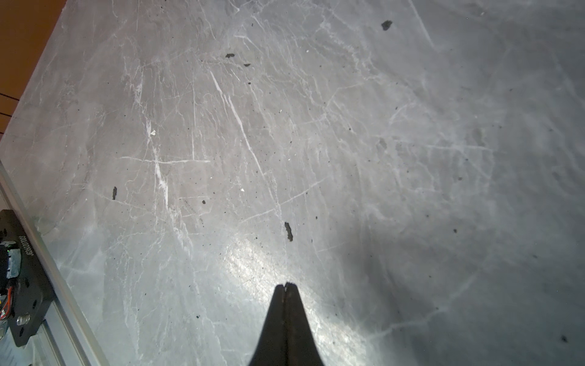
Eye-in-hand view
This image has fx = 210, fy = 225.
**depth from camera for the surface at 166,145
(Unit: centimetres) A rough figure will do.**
Looks like 22 cm.

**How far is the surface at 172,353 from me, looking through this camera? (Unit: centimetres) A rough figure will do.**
The depth is 17 cm.

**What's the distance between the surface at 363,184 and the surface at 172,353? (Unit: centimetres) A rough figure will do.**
Roughly 20 cm.

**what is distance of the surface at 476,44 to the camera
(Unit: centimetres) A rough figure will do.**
Somewhere near 13 cm.

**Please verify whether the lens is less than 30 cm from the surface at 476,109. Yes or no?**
yes

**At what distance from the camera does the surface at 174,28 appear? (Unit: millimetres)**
249 mm, roughly.

